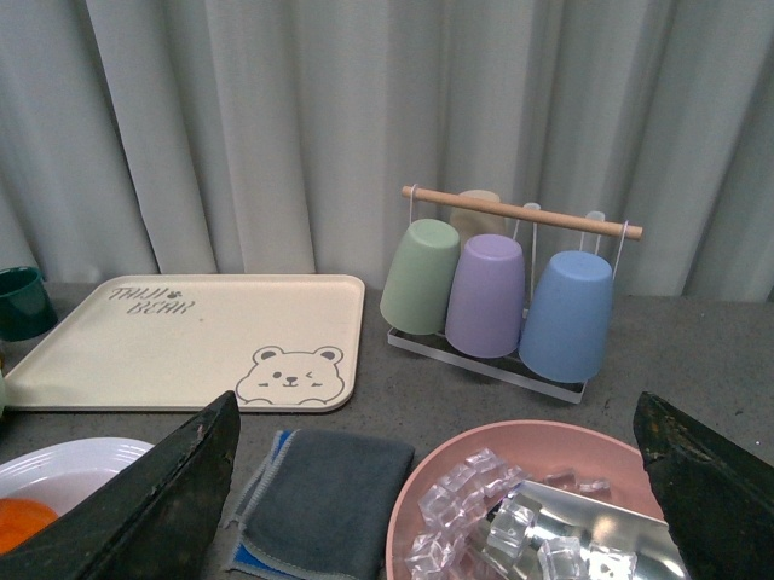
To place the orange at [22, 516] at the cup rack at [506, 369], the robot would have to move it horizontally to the right in the image.
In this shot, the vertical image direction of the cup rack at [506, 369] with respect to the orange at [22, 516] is up.
